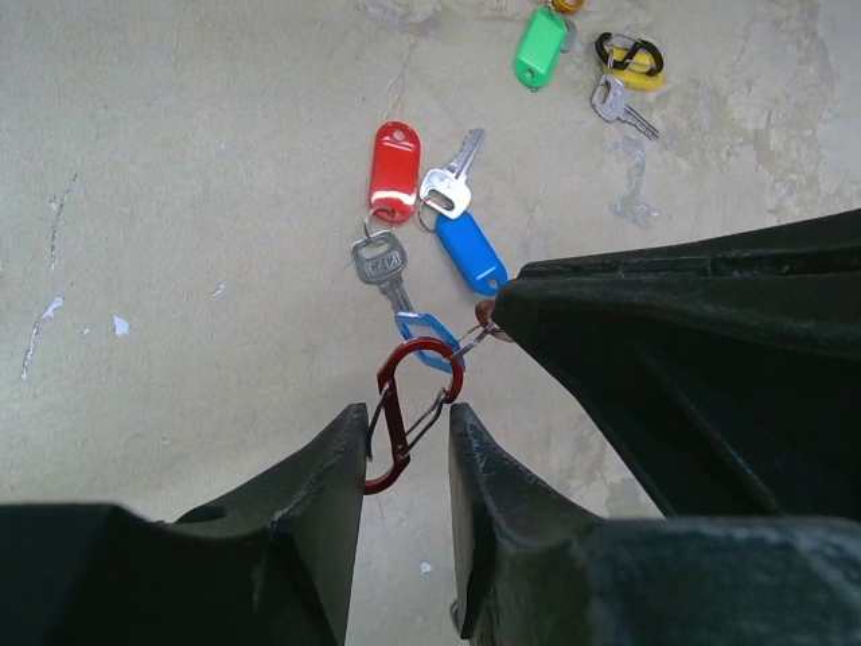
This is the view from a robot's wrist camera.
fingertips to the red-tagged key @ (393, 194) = 5 inches.
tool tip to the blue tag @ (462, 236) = 5 inches.
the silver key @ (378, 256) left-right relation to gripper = Left.
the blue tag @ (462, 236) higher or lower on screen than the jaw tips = Higher.
